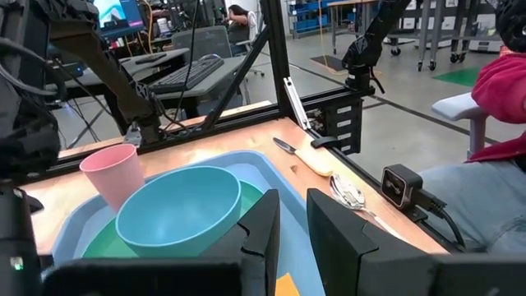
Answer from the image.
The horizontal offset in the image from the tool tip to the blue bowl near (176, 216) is 5.4 in to the left.
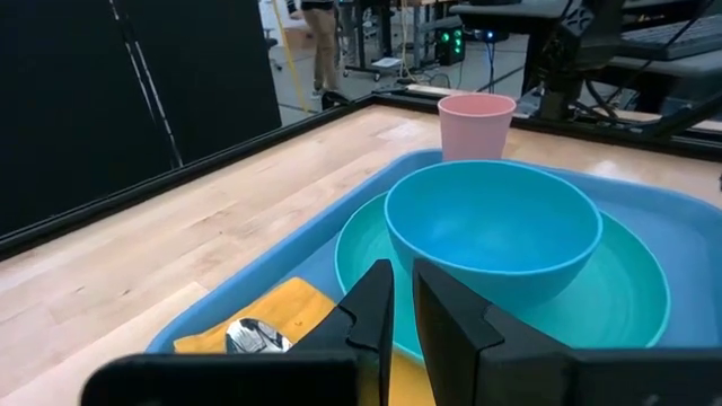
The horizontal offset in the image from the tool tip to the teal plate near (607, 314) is 6.7 in to the right.
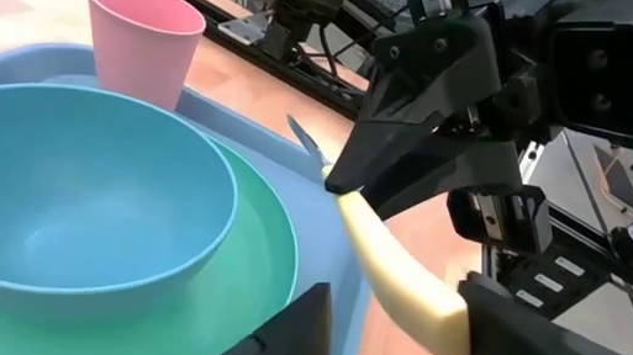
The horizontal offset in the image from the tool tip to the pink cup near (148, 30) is 6.4 in to the left.
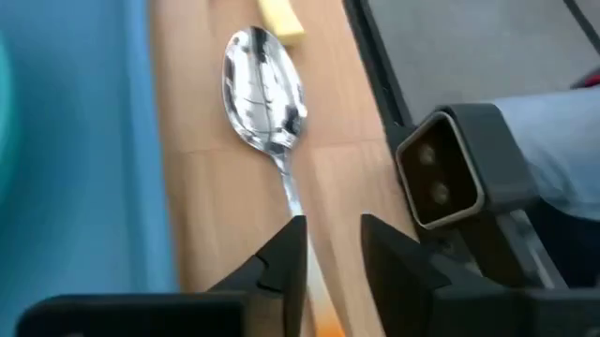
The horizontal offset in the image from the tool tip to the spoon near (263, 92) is 1.2 in to the left.
